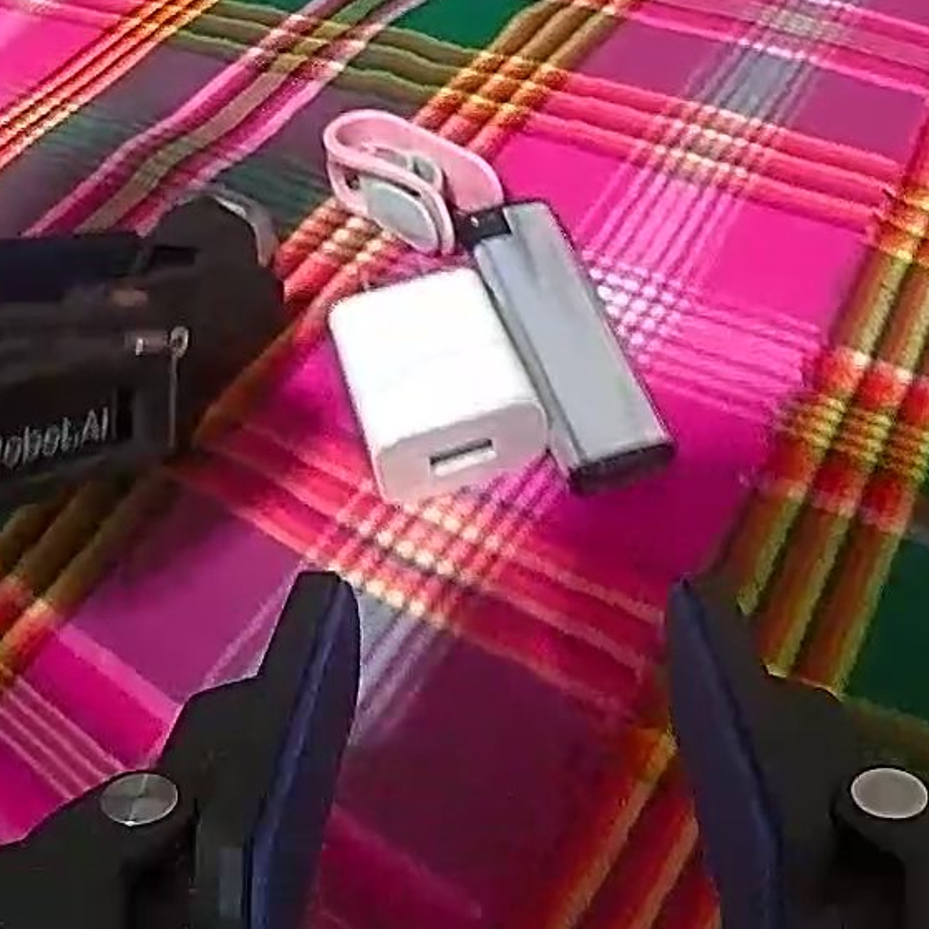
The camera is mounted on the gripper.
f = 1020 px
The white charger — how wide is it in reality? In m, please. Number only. 0.032
